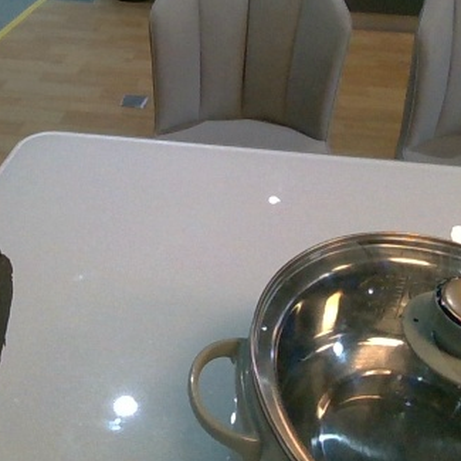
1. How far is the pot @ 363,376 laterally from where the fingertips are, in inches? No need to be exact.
5 right
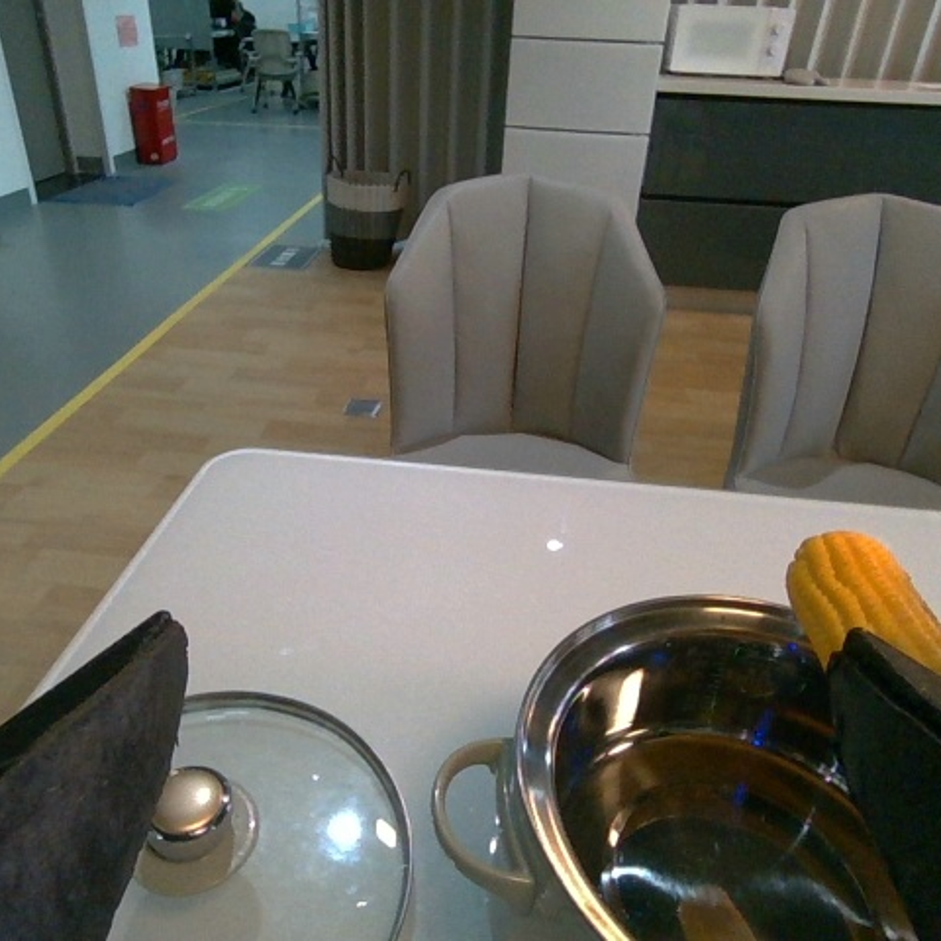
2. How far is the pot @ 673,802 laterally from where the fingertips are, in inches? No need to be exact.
5 right
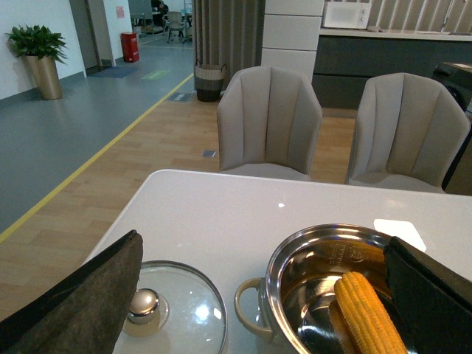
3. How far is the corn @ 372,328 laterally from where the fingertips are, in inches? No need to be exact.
6 right
